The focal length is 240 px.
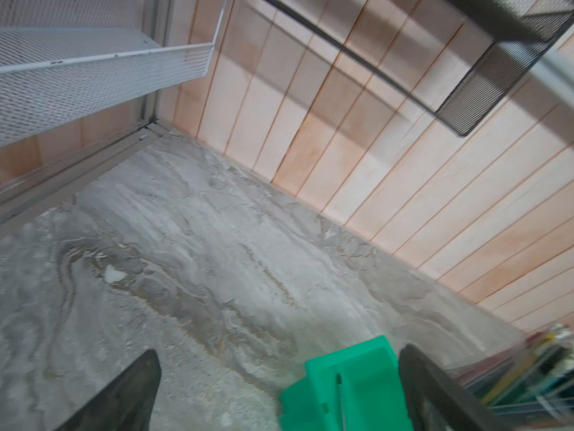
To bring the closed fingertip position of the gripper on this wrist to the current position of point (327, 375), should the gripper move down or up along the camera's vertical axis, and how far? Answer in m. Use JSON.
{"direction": "down", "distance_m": 0.089}

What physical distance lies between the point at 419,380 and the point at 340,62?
0.434 metres

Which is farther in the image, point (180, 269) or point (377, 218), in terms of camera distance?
point (377, 218)

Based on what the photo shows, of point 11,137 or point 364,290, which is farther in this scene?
point 364,290

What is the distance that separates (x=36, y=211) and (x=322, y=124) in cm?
43.1

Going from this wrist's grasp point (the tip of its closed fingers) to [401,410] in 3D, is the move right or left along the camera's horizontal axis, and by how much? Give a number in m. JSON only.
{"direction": "right", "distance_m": 0.119}

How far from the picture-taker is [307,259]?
0.425 m

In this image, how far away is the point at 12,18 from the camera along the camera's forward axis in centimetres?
21.7

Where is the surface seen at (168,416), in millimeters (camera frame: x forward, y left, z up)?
(207, 104, -165)

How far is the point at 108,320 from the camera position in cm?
23.2

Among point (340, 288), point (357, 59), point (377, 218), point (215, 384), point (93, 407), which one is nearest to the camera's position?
point (93, 407)

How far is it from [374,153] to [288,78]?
20.9 cm

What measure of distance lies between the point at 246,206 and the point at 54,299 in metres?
0.276

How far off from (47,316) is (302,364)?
0.266 meters

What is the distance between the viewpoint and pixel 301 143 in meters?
0.484

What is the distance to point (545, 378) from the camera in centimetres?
23.9

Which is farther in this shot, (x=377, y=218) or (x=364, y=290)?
(x=377, y=218)

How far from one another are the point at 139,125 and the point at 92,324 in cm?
35.0

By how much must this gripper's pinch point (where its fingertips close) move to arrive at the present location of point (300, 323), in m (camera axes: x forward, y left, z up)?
(0.239, -0.020, -0.089)

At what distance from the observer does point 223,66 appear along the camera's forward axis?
1.403 feet

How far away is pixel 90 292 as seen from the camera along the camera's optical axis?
0.240 metres

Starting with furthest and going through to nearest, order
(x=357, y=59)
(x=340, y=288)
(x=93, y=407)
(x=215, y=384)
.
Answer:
1. (x=340, y=288)
2. (x=357, y=59)
3. (x=215, y=384)
4. (x=93, y=407)

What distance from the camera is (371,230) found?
567mm

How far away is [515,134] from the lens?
42.0 cm

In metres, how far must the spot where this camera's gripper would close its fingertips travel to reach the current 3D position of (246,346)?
0.211

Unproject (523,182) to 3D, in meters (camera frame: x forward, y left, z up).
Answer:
(0.459, -0.441, 0.057)

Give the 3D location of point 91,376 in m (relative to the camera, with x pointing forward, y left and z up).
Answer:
(0.201, 0.168, -0.130)
